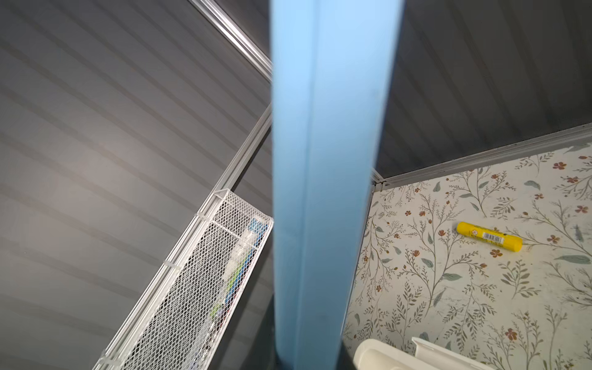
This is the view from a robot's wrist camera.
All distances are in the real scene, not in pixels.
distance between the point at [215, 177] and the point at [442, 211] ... 56.4 cm.
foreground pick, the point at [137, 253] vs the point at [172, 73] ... The point at [137, 253].
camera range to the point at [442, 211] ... 52.4 cm.
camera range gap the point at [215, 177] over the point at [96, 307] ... 15.0 cm.
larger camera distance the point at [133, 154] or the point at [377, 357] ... The point at [133, 154].
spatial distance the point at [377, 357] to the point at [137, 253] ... 43.9 cm.
